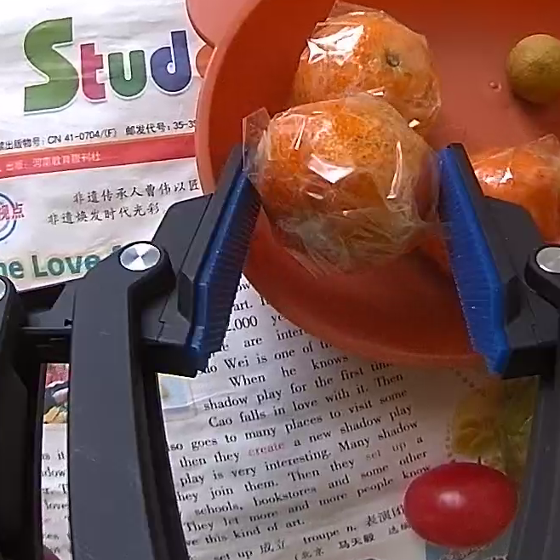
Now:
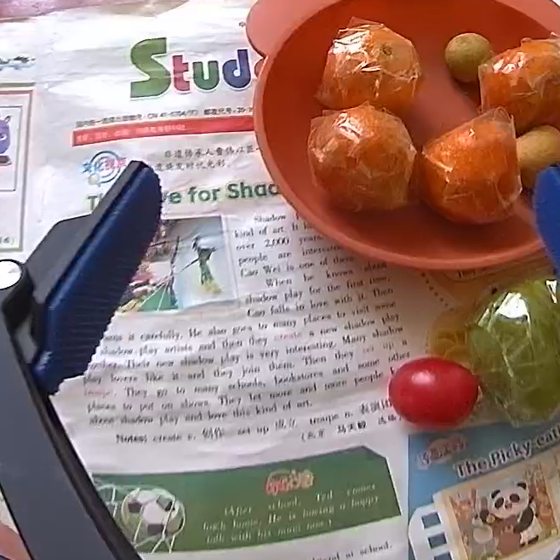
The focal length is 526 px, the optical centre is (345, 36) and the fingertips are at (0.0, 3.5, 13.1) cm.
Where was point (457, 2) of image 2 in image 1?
out of view
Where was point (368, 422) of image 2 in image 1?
[377, 534]
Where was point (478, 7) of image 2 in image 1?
out of view
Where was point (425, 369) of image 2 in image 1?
[451, 486]
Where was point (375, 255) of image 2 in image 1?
[377, 354]
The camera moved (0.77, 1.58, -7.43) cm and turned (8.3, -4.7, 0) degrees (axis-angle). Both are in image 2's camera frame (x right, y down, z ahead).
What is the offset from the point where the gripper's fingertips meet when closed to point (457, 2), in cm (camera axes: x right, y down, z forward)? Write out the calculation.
Same point in image 1: out of view, so can't triangulate
Estimated depth ≈ 25.4 cm
Right of the camera = (x - centre x) * depth / focal length = (457 - 345) * 25.4 / 526 = 5.4 cm
Down from the camera = (y - centre y) * depth / focal length = (2 - 36) * 25.4 / 526 = -1.6 cm
Offset = (right, down, depth) - fingertips = (5.4, -1.6, 25.4) - (0.0, 3.5, 13.1) = (5.4, -5.1, 12.3) cm
Is that point where the fingertips would close? no
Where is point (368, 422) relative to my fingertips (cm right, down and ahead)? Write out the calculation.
Same point in image 1: (377, 534)
Lens distortion: too large to triangulate
Estimated depth ≈ 14.9 cm
Right of the camera ≈ 0.8 cm
Down from the camera ≈ 13.7 cm
Offset = (right, down, depth) - fingertips = (0.8, 13.7, 14.9) - (0.0, 3.5, 13.1) = (0.8, 10.2, 1.8) cm
Is that point where the fingertips would close? no
